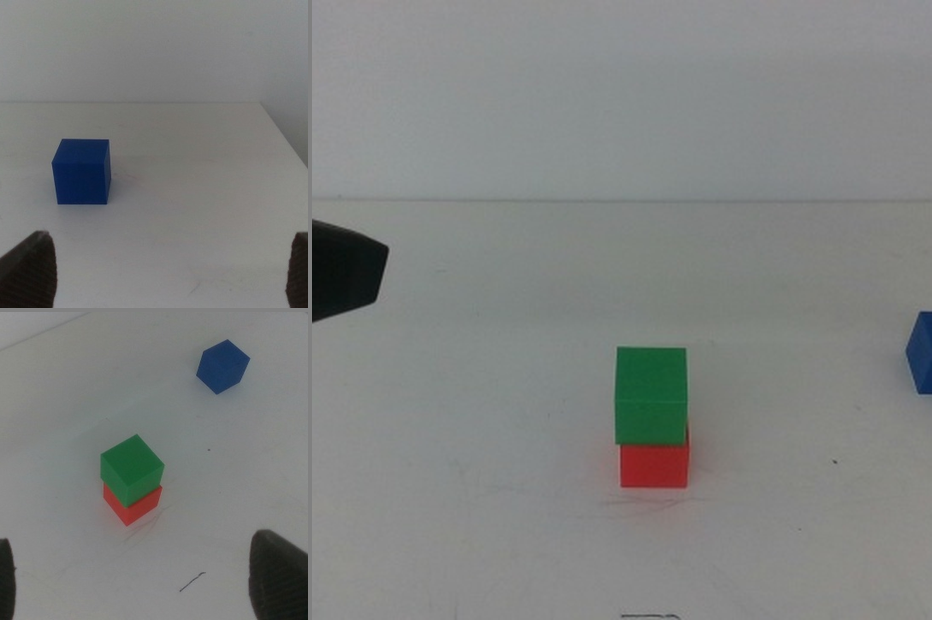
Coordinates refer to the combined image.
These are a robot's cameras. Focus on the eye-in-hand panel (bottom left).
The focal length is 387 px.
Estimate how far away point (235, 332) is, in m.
0.73
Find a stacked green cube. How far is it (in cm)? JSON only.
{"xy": [133, 466], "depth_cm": 40.6}
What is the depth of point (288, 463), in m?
0.55
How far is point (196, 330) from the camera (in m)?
0.73
